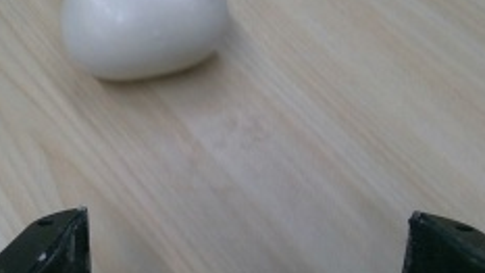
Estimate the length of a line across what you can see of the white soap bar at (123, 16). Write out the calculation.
Actual size ≈ 5.1 cm
Endpoints: (61, 16), (227, 16)
Size in pixels = 227 − 61 = 166 px
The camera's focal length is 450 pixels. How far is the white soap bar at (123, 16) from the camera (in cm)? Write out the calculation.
Distance = focal length × actual size ÷ size in pixels = 450 × 5.1 ÷ 166 = 13.8 cm
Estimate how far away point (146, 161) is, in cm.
14.3
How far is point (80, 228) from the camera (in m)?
0.089
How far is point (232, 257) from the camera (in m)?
0.133
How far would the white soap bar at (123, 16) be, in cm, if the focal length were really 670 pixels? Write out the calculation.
Distance = focal length × actual size ÷ size in pixels = 670 × 5.1 ÷ 166 = 20.6 cm
